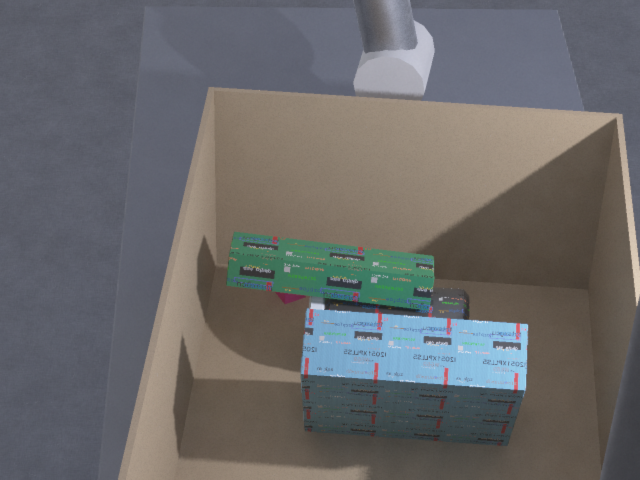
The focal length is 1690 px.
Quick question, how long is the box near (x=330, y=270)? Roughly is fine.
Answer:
19 cm.
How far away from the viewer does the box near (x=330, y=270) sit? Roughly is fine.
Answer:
158 cm.
